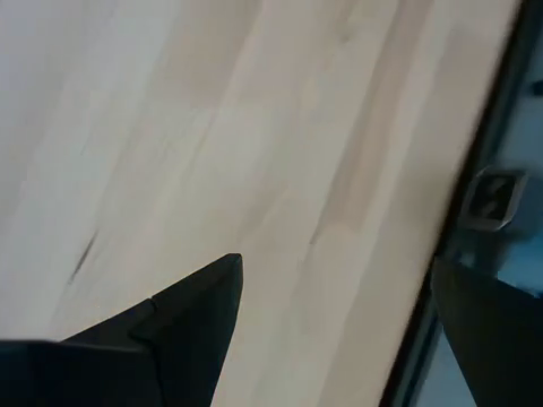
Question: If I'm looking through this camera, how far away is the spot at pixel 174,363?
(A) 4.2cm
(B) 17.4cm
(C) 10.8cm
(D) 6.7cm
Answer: (D)

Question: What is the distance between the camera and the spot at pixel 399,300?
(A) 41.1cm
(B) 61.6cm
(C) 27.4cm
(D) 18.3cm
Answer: (C)

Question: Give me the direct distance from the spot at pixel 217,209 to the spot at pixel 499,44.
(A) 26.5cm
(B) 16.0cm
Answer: (A)

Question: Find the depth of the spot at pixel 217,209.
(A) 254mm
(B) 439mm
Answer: (A)

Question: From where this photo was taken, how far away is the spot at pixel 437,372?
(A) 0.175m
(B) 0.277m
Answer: (B)

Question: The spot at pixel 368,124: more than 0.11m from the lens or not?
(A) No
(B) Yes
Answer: (B)

